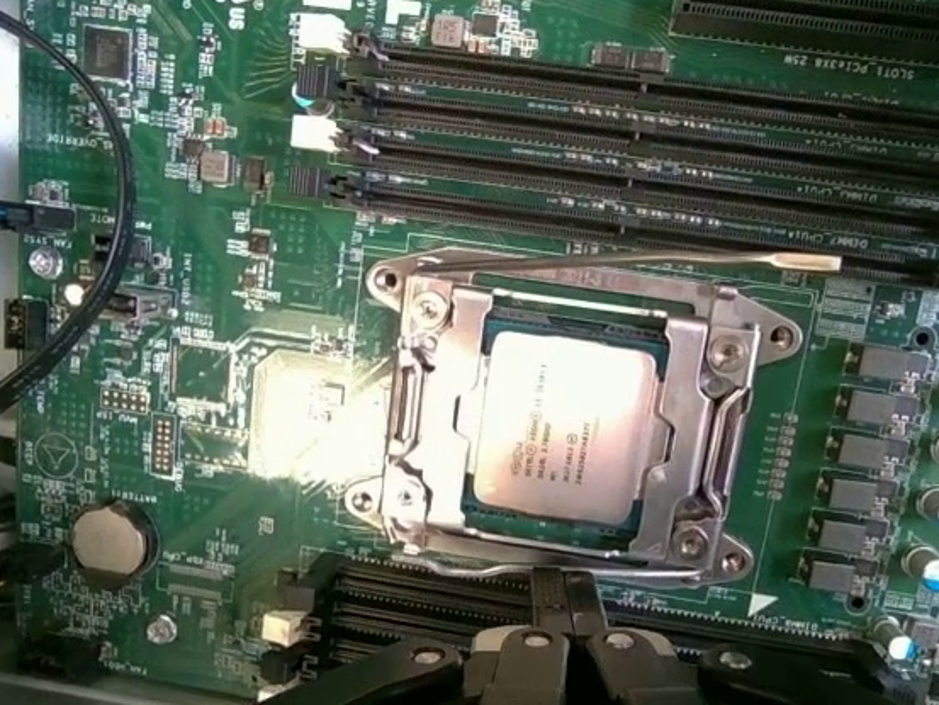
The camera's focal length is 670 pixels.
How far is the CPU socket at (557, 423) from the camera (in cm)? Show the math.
Actual size ≈ 8.3 cm
Edge pixels: (390, 402), (739, 447)
Size in the image = √((739 − 390)² + (447 − 402)²) = 352 px
Distance = focal length × actual size / size in the image = 670 × 8.3 / 352 = 15.8 cm
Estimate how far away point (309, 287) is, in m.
0.164
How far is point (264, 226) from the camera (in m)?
0.163
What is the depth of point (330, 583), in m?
0.166
